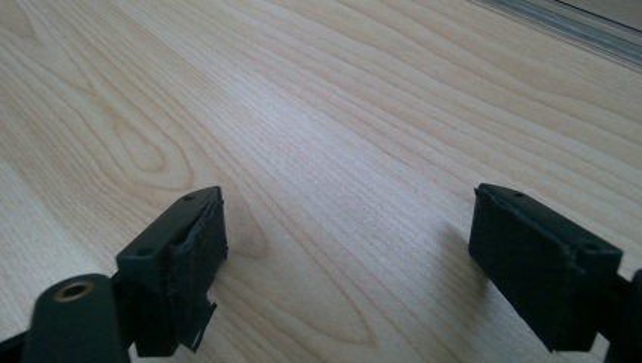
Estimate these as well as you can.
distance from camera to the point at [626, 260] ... 0.101m
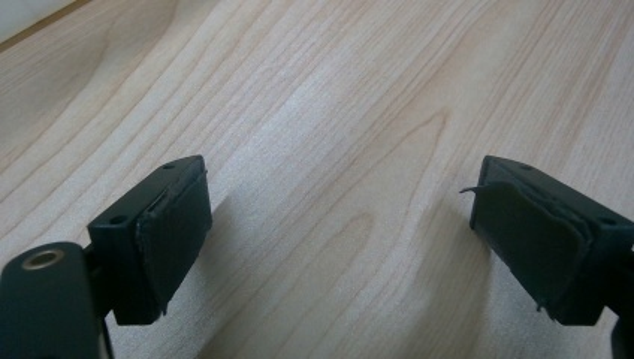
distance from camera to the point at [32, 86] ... 0.122m
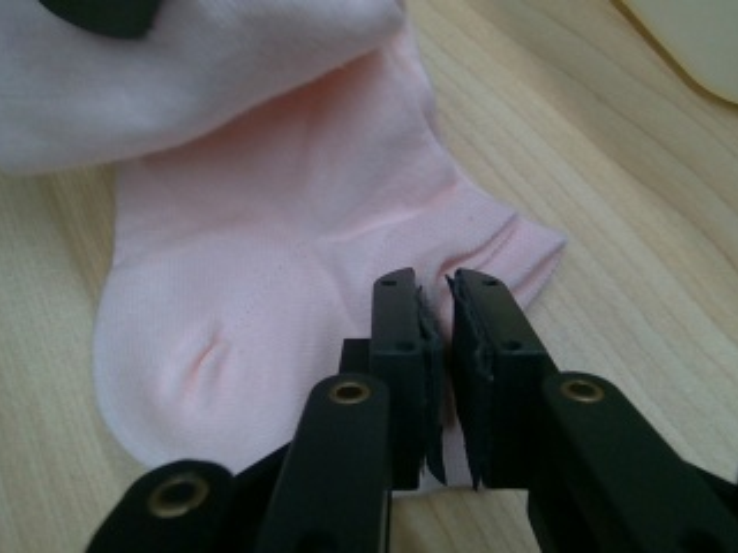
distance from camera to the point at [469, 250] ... 0.107m
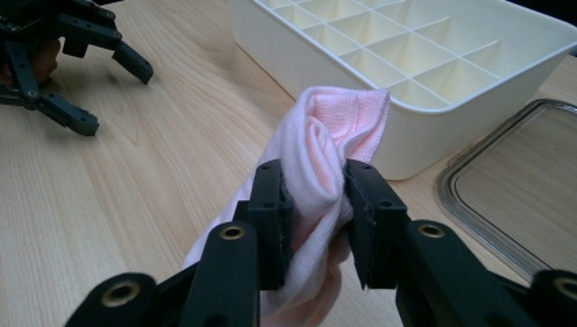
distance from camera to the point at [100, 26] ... 0.278m
